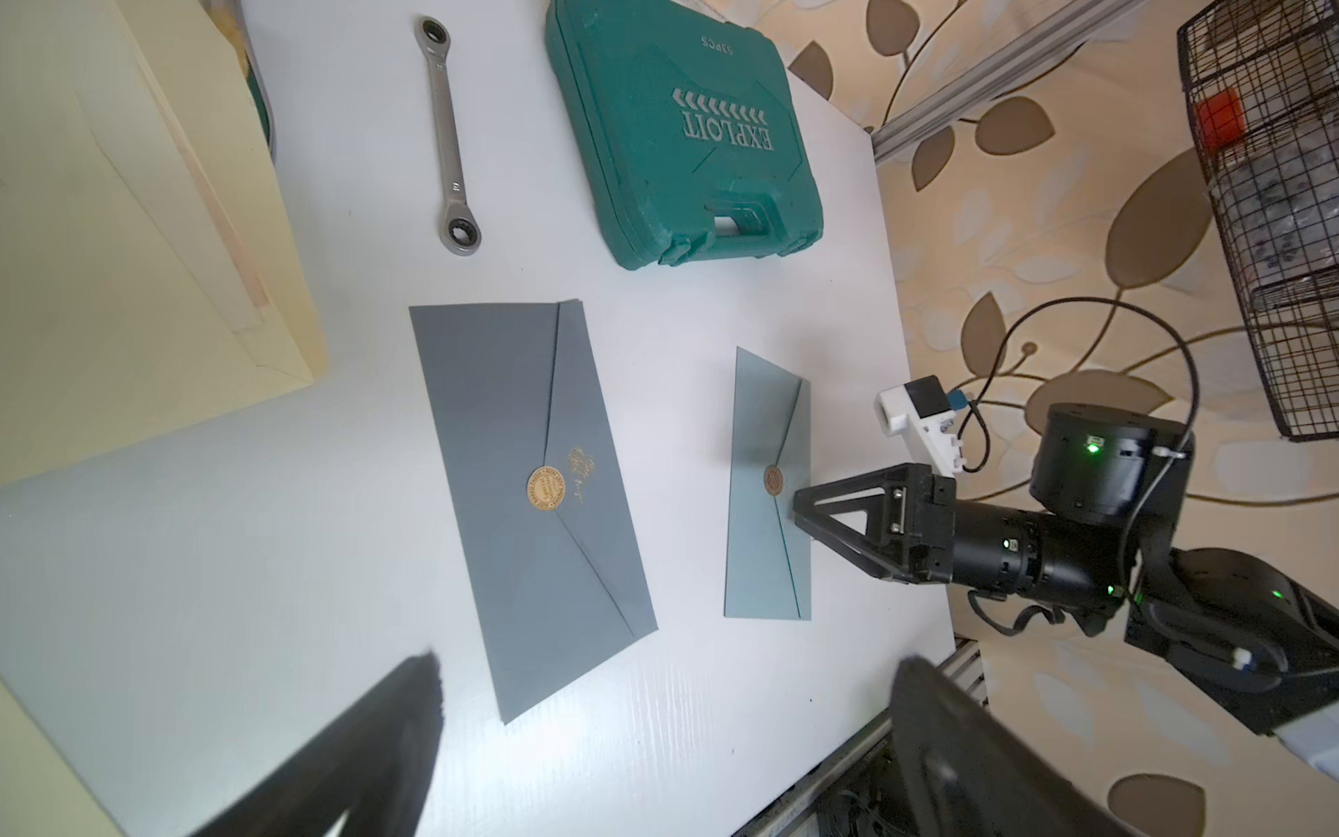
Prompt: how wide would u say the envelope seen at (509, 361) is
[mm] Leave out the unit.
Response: 107

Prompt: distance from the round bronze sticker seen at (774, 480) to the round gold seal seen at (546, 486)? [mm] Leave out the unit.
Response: 224

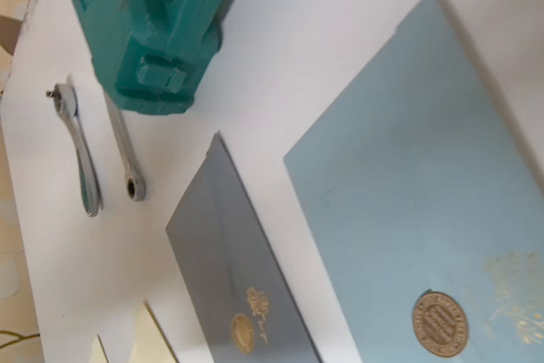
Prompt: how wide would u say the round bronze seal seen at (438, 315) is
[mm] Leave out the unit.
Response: 23

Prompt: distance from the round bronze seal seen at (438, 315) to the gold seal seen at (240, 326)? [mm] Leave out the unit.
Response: 150

